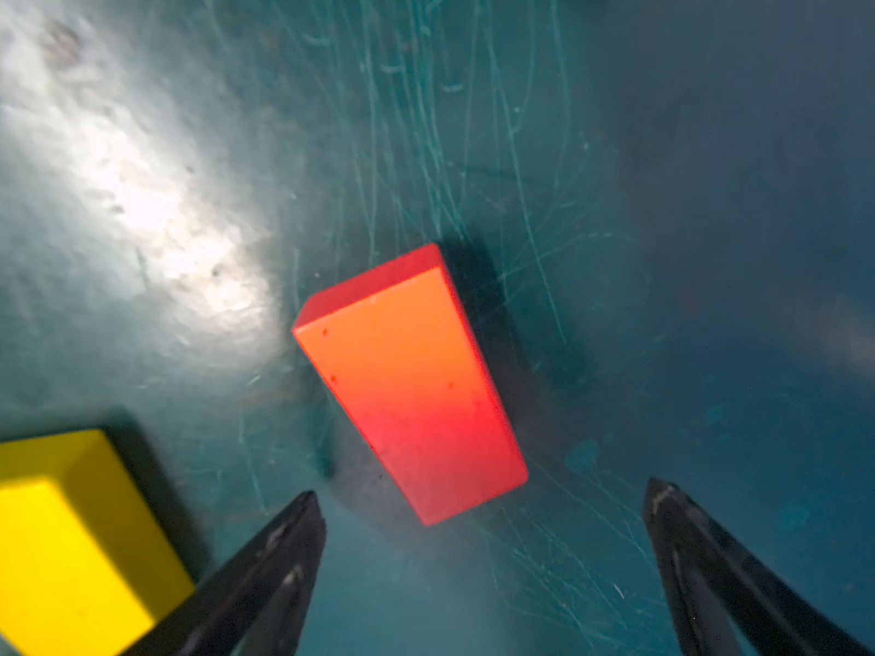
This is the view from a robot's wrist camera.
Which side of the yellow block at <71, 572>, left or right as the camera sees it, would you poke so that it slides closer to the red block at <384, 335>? Left.
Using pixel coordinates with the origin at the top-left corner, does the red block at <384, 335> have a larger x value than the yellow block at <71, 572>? Yes.
